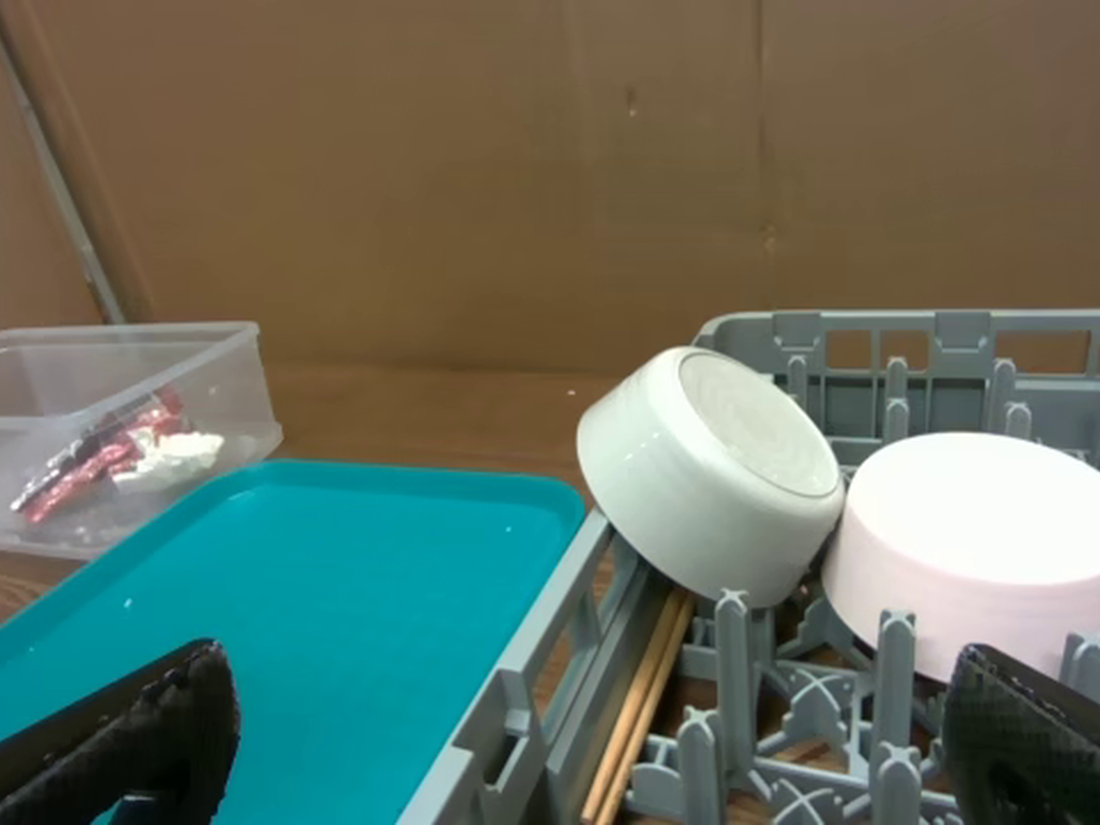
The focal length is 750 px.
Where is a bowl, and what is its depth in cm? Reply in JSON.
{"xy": [709, 461], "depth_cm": 26.7}
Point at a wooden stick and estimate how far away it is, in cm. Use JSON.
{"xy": [635, 695], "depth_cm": 29.0}
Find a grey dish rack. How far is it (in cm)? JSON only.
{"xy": [509, 775], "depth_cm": 20.9}
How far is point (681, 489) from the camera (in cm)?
26.9
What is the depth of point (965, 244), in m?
0.524
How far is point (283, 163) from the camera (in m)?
0.741
